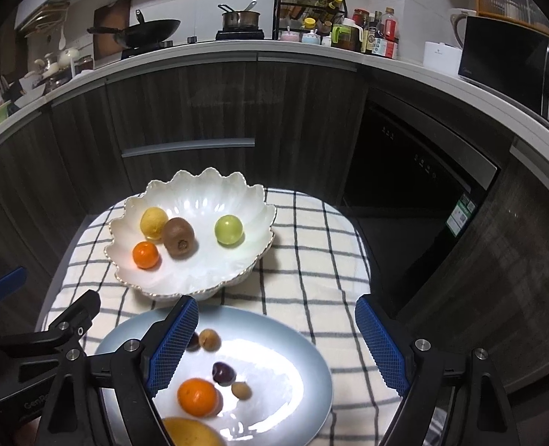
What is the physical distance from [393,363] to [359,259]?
1.128ft

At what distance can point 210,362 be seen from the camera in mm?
248

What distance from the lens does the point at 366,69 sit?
0.671m

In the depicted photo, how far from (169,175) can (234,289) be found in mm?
786

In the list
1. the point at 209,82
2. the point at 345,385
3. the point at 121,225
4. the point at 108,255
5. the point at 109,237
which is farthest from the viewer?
the point at 209,82

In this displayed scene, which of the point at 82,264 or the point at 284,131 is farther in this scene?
the point at 284,131

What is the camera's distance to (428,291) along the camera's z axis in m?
0.462

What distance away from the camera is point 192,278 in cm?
33.9

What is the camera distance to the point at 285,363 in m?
0.253

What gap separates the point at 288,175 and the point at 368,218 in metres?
0.393

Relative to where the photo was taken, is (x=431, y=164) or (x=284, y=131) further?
(x=284, y=131)

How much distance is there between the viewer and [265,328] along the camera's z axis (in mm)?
278

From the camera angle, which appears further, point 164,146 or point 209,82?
point 164,146

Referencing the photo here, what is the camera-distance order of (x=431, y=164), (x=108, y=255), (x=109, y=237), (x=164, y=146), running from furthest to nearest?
1. (x=164, y=146)
2. (x=431, y=164)
3. (x=109, y=237)
4. (x=108, y=255)

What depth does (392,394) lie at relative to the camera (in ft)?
0.702

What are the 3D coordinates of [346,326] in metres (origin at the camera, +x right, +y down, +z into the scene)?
(0.104, 0.147, 0.297)

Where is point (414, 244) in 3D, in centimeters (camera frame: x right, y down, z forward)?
(37.3, 5.2, 53.2)

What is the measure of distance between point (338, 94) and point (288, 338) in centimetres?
83.3

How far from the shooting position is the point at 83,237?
0.390 metres

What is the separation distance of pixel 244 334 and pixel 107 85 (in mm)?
980

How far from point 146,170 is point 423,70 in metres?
1.068

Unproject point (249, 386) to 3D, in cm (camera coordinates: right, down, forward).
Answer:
(-3.1, 19.8, 22.8)

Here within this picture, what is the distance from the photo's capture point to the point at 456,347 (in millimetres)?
325
